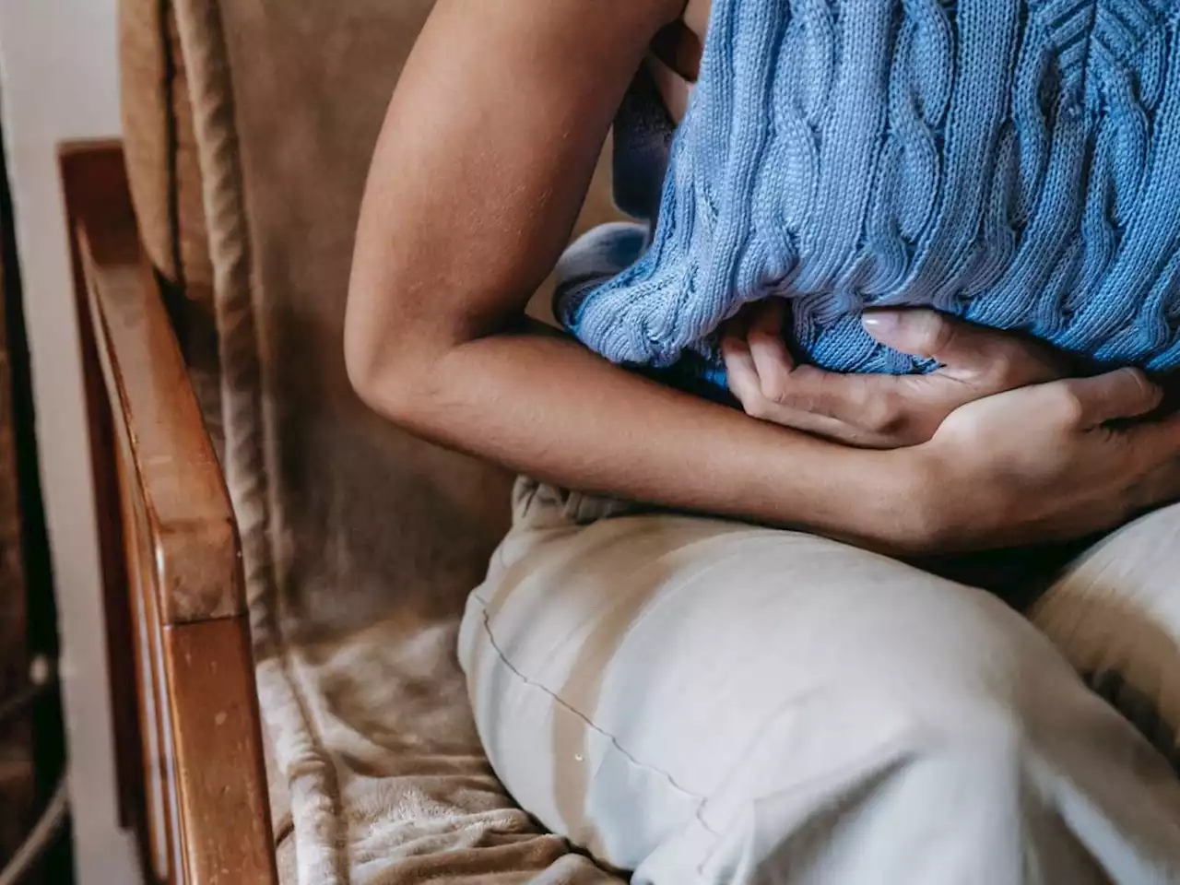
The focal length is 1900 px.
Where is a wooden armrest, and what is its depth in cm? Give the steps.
Pixel: (159, 419)
Edge pixels: (66, 154), (215, 618)
Size in the image = sqrt((215 - 66)^2 + (618 - 154)^2) = 487 px
Actual size ≈ 23.0 cm
Depth = focal length * actual size / size in the image = 1900 * 23.0 / 487 = 89.7 cm
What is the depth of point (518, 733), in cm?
95.0
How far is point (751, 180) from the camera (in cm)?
85.2
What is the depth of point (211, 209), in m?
1.09
